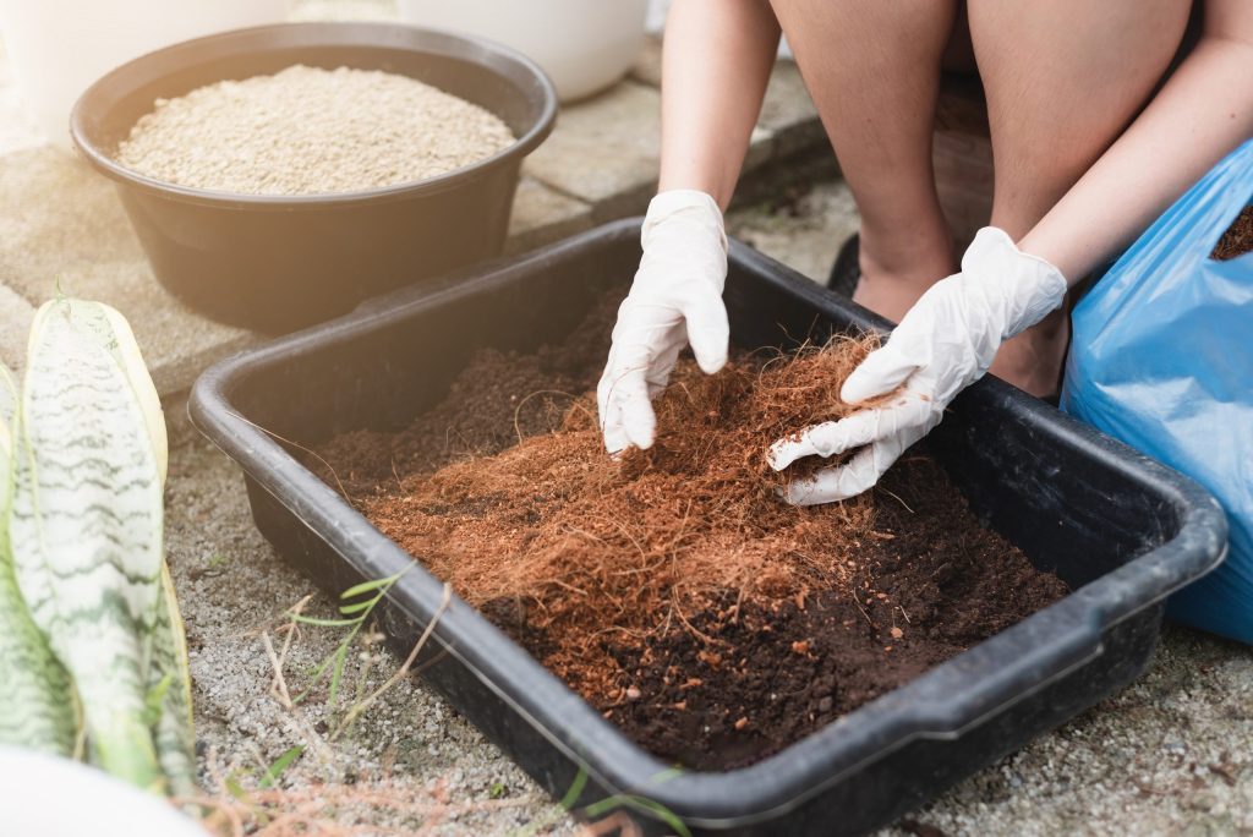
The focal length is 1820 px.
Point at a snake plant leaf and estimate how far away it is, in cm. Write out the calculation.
Location: (97, 528)
Edge pixels: (70, 302), (126, 780)
Span in pixels = √((126 − 70)² + (780 − 302)²) = 481 px
True span ≈ 23.9 cm
Distance = focal length × true span / span in pixels = 1820 × 23.9 / 481 = 90.4 cm
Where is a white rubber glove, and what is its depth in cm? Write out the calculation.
Location: (925, 365)
Edge pixels: (792, 503), (1033, 257)
Span in pixels = √((1033 − 792)² + (503 − 257)²) = 344 px
True span ≈ 19.4 cm
Distance = focal length × true span / span in pixels = 1820 × 19.4 / 344 = 102.6 cm
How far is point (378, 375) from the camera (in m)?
1.161
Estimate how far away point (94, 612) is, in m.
0.864
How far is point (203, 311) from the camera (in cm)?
124.4
